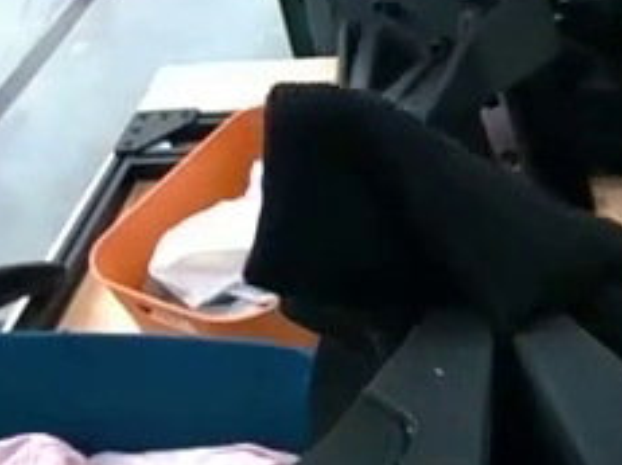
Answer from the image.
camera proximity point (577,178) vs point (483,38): point (483,38)
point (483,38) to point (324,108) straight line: 11.0 centimeters
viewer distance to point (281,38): 281.8 centimeters
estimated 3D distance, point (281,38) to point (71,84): 67.6 centimeters
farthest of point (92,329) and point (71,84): point (71,84)
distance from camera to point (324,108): 10.7 centimeters
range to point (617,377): 7.7 centimeters
